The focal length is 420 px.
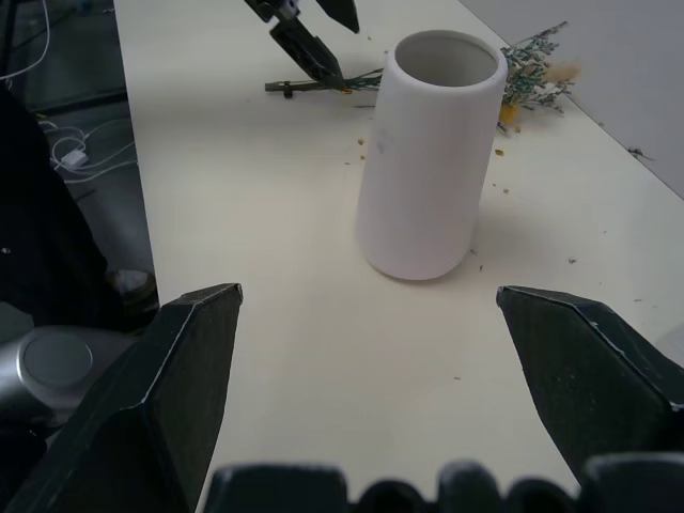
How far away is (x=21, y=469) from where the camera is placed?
1.058 ft

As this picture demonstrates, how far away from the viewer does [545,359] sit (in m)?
0.083

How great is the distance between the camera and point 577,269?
0.304 meters

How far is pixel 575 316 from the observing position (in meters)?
0.074

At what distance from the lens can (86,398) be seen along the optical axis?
0.059 m

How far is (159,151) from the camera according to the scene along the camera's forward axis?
366 millimetres

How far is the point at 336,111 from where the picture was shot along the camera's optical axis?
398 millimetres

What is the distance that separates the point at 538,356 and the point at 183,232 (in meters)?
0.280

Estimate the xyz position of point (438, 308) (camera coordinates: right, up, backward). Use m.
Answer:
(0.069, -0.036, -0.283)

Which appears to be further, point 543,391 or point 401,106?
point 401,106

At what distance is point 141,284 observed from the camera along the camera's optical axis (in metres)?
1.052

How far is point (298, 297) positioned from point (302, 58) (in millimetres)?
204

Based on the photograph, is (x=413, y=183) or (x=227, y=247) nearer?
(x=413, y=183)

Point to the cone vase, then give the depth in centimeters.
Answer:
(433, 202), 23.3 centimeters

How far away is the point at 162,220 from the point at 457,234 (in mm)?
216

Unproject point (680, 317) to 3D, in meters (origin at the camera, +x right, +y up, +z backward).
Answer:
(0.236, -0.043, -0.286)

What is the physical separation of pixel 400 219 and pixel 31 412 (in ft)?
1.099

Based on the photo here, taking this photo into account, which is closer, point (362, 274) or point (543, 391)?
point (543, 391)
